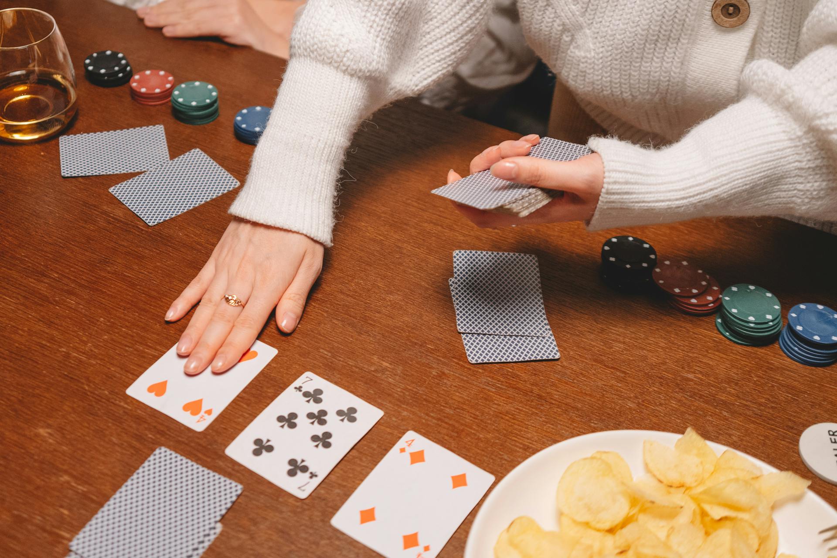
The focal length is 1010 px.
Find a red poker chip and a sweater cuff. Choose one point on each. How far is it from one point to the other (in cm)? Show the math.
Red poker chip: pixel (679, 278), depth ≈ 69.6 cm
Sweater cuff: pixel (303, 151), depth ≈ 69.7 cm
Offset across the image ≈ 27.4 cm
Depth offset = 69.7 - 69.6 = 0.1 cm
Straight-line distance = sqrt(offset across the image^2 + depth offset^2) = sqrt(27.4^2 + 0.1^2) = 27.4 cm
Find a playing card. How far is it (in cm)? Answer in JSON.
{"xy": [505, 189], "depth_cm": 62.1}
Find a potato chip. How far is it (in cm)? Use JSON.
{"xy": [593, 494], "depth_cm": 54.5}
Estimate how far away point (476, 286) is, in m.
0.690
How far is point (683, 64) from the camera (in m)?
0.726
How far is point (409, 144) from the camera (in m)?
0.808
